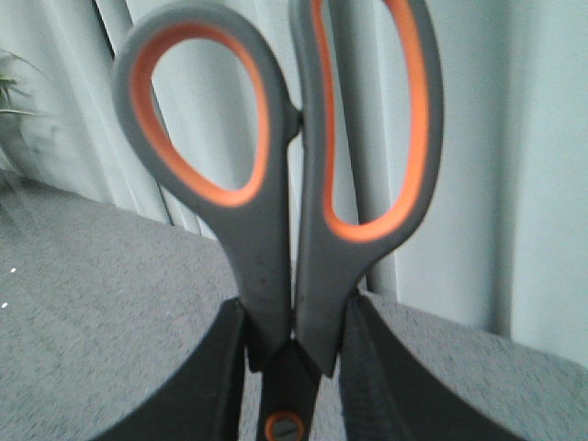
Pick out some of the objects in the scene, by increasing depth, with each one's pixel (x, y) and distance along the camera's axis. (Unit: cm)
- white curtain: [501, 246], 41.6 cm
- green plant: [8, 84], 77.8 cm

